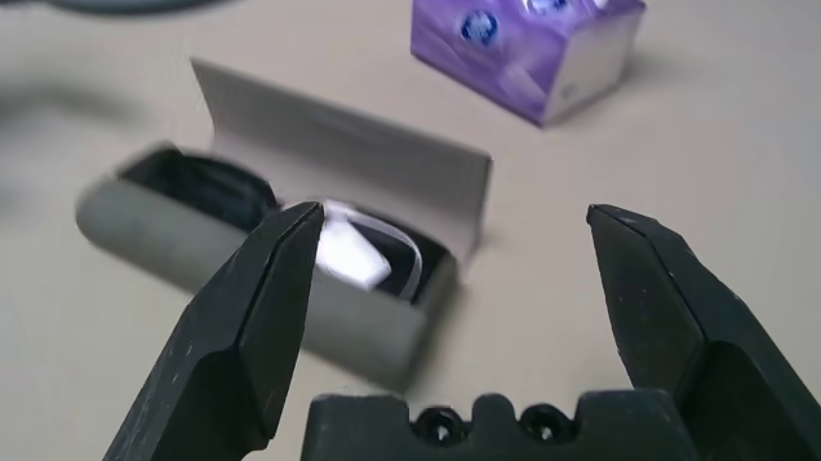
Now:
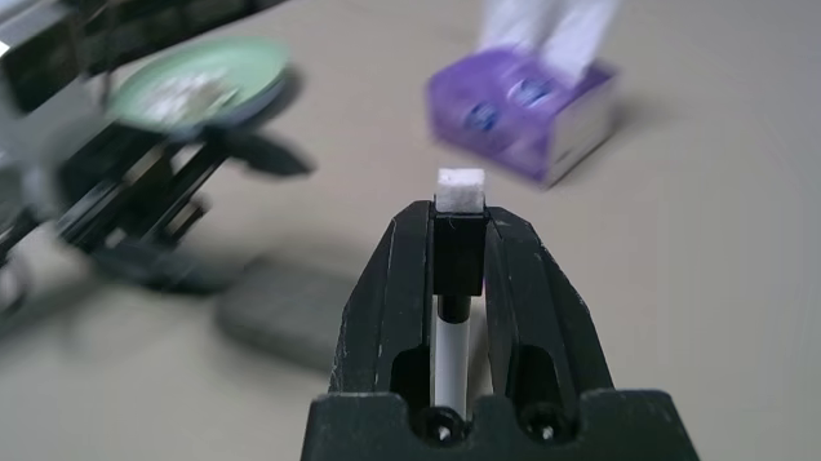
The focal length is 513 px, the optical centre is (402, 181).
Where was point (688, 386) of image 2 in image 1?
hidden
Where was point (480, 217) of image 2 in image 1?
on the gripper
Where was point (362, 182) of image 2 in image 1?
[318, 87]
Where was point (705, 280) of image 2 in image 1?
[728, 257]
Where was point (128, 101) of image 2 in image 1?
out of view
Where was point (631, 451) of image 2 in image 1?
on the gripper
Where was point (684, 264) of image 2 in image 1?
[703, 234]
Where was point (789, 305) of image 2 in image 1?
out of view
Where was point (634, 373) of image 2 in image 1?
hidden
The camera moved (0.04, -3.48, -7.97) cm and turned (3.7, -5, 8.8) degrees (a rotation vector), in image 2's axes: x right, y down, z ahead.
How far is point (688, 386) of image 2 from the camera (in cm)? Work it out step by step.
In image 1: hidden, so can't triangulate
Depth ≈ 26.1 cm
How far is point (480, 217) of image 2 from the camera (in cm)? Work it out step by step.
In image 1: it moves with the camera, so can't triangulate
Depth ≈ 12.5 cm
